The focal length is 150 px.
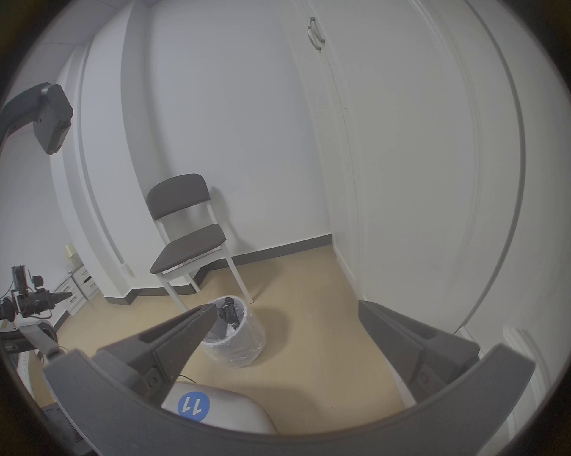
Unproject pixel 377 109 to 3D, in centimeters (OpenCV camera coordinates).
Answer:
(17.4, -22.6, 21.7)

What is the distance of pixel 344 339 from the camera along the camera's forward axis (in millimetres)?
530

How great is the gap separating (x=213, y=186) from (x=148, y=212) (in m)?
0.465

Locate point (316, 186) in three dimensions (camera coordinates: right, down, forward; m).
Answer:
(0.214, -0.291, 1.026)

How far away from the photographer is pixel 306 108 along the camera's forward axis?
2.669 feet

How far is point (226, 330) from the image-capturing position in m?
0.547

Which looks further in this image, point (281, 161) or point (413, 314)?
point (281, 161)

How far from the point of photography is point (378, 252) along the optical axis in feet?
1.264

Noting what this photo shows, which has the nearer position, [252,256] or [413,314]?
[413,314]

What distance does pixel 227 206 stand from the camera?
1062 millimetres

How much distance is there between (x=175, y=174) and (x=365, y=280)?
1.315m

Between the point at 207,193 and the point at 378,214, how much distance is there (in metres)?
0.933

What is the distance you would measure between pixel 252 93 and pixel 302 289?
124.7 centimetres

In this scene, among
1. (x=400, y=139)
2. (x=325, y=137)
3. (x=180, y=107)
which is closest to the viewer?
(x=400, y=139)

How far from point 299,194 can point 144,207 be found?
40.09 inches

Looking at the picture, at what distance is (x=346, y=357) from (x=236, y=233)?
1.029 meters

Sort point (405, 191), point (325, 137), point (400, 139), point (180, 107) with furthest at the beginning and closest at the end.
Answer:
point (180, 107), point (325, 137), point (405, 191), point (400, 139)

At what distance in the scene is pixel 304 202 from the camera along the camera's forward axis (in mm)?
1068

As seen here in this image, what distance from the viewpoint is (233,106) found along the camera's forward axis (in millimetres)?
790

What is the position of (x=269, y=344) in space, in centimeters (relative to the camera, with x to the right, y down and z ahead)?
(-6.9, 51.6, 58.5)

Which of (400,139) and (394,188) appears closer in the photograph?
(400,139)

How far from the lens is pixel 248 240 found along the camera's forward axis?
1179 mm

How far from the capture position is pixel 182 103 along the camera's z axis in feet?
2.435
